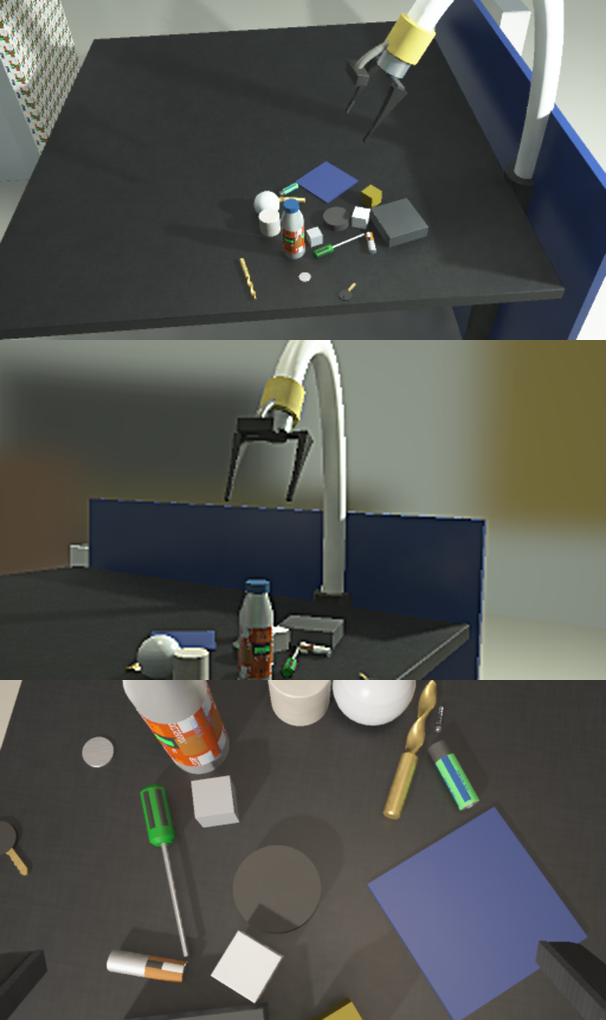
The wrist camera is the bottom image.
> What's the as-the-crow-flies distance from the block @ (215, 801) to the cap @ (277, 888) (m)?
Roughly 0.071 meters.
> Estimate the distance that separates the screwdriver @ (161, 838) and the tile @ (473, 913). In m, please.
Roughly 0.216 meters.
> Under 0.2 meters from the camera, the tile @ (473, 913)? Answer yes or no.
No.
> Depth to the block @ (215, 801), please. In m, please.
Roughly 0.329 meters.
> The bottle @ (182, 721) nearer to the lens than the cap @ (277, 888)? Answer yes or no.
Yes.
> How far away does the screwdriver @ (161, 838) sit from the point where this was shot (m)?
Roughly 0.334 meters.
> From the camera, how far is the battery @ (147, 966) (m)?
Roughly 0.319 meters.
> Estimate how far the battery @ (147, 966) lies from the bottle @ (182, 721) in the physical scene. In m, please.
Roughly 0.157 meters.
